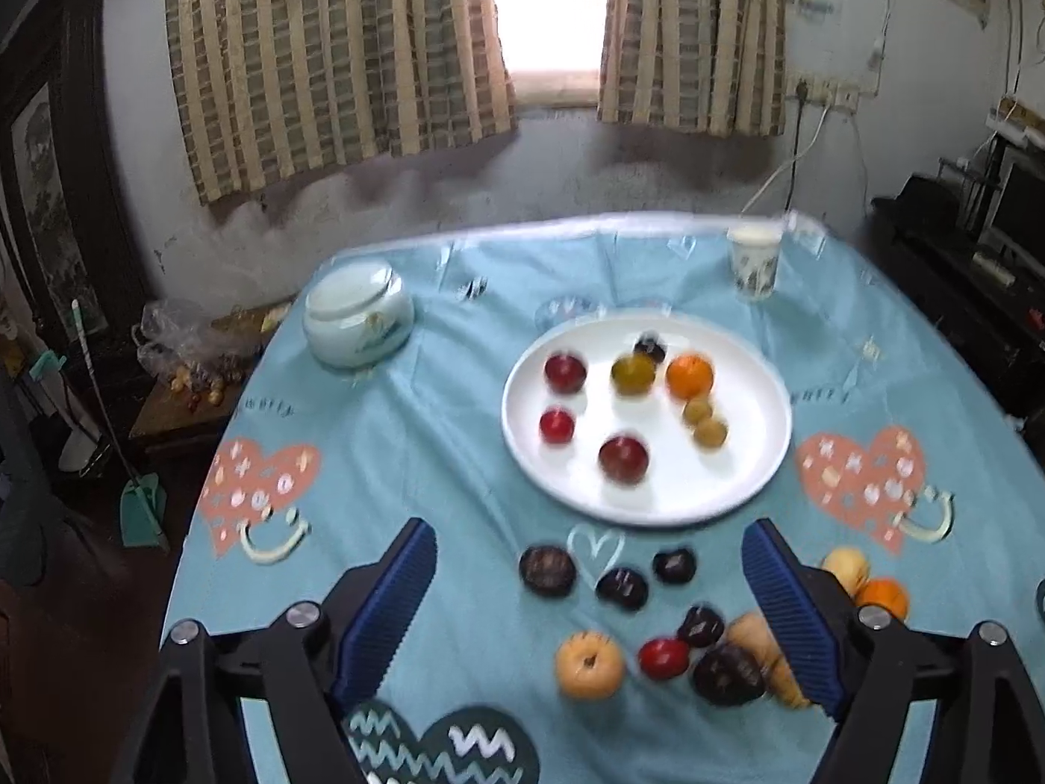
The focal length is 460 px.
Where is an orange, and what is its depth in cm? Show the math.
Pixel: (689, 375)
Opposite edges: (666, 383), (712, 368)
Apparent size = √((712 - 666)² + (383 - 368)²) = 48 px
True size ≈ 4.5 cm
Depth = focal length · true size / apparent size = 460 · 4.5 / 48 = 43.1 cm
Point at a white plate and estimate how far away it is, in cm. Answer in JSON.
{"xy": [689, 486], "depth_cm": 36.2}
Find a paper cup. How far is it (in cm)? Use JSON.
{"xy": [755, 247], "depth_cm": 51.3}
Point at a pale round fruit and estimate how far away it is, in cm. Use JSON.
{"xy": [846, 564], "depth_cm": 27.8}
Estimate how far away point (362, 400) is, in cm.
43.9
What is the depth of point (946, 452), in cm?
36.8
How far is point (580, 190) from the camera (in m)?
1.117
